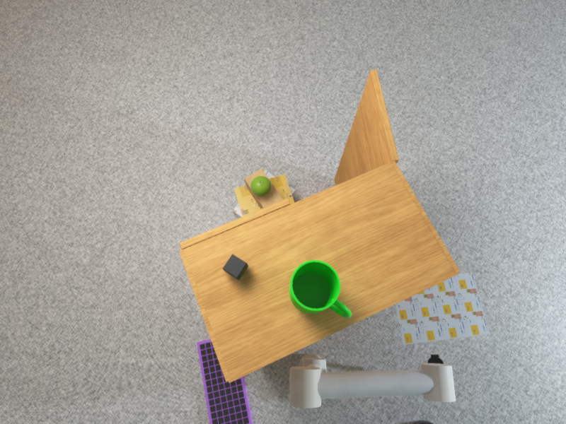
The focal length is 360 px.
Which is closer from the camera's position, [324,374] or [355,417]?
[324,374]

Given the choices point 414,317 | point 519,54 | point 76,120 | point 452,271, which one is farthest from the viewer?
point 519,54

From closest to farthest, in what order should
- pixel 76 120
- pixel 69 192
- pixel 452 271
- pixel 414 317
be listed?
pixel 452 271 → pixel 414 317 → pixel 69 192 → pixel 76 120

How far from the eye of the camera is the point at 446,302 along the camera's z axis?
1258mm

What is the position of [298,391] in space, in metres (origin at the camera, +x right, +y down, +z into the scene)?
(0.033, 0.387, 0.781)

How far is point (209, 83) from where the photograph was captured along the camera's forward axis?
1540mm

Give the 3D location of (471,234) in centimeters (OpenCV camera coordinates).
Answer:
(69.2, 8.2, 133.3)

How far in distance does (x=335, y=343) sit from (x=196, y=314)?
0.481 meters

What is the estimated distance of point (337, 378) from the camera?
0.807m

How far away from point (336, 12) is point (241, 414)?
65.92 inches

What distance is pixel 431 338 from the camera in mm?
1221

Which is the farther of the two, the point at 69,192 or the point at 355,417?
the point at 69,192

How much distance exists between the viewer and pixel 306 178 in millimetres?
1403

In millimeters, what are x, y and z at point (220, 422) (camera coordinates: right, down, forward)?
(-195, 657, 1130)

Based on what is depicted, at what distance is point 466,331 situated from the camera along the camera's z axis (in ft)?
4.029

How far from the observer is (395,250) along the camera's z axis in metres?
0.683

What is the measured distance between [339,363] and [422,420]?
0.304 metres

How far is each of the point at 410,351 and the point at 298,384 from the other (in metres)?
0.584

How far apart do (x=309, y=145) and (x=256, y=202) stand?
0.345 metres

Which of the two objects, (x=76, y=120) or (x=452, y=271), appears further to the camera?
(x=76, y=120)

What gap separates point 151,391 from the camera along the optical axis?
46.20 inches

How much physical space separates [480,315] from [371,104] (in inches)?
34.15

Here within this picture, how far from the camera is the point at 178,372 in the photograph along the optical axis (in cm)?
119.0
